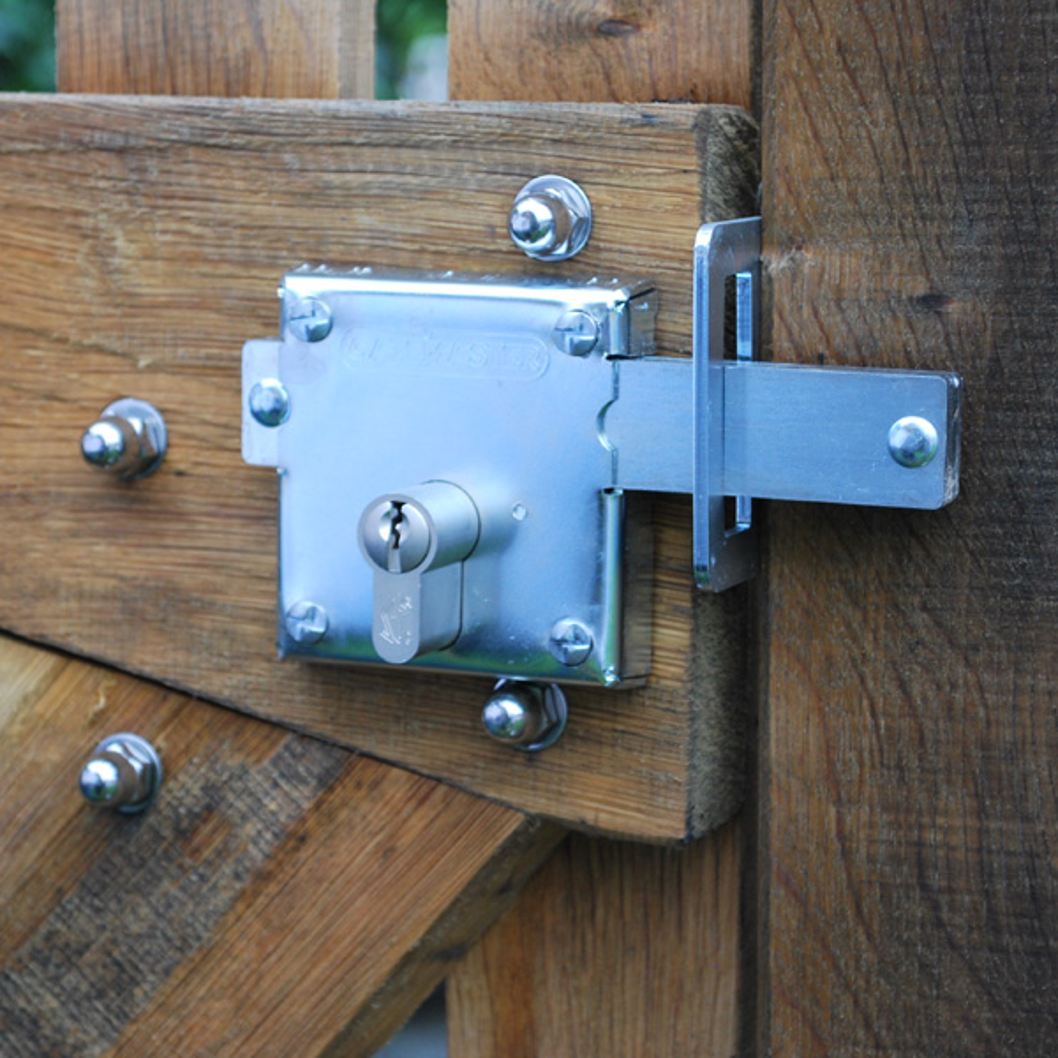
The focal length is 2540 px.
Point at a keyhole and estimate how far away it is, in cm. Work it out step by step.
Pixel: (395, 538)
Opposite edges: (394, 572), (397, 503)
Size in pixels = sqrt((397 - 394)^2 + (572 - 503)^2) = 69 px
Real size ≈ 1.3 cm
Distance = focal length * real size / size in pixels = 2540 * 1.3 / 69 = 47.9 cm
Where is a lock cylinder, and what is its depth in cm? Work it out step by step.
Pixel: (418, 566)
Opposite edges: (404, 663), (429, 482)
Size in pixels = sqrt((429 - 404)^2 + (663 - 482)^2) = 183 px
Real size ≈ 3.6 cm
Distance = focal length * real size / size in pixels = 2540 * 3.6 / 183 = 50.0 cm
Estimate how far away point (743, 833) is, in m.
0.54
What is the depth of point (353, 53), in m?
0.56
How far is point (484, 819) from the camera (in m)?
0.54
